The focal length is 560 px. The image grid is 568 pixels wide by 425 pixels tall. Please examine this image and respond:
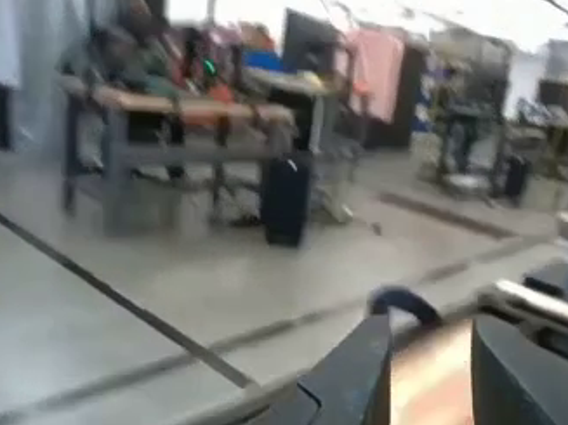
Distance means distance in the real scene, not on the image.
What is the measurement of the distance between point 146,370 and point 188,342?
0.276 m

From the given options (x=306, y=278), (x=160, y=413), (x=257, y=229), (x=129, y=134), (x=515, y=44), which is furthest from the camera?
(x=515, y=44)

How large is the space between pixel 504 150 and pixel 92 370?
4.635 metres

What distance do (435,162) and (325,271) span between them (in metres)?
2.751

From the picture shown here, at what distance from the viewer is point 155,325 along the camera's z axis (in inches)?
105.02

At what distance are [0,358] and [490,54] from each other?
16.072 feet

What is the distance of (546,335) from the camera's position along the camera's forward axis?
66.1 centimetres

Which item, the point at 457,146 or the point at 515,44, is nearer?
the point at 515,44

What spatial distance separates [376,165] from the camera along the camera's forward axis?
6.000 m

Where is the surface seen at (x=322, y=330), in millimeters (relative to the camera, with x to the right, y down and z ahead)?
(192, 580, 2745)

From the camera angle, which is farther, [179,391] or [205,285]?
[205,285]

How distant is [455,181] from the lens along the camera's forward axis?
5806 millimetres

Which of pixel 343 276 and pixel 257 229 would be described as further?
pixel 257 229

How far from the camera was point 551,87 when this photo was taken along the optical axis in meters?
5.266

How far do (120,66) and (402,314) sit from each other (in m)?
3.266

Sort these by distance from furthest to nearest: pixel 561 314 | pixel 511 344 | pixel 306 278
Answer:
pixel 306 278 → pixel 561 314 → pixel 511 344

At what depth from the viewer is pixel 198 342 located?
99.28 inches

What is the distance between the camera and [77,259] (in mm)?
3385

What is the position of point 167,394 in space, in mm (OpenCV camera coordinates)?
(-416, 668, 2116)

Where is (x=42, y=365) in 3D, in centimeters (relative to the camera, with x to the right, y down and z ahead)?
(-89.5, 58.1, 226.5)

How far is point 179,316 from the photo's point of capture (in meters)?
2.765

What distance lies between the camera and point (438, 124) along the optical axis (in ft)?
18.758

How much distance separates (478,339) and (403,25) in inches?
232.66
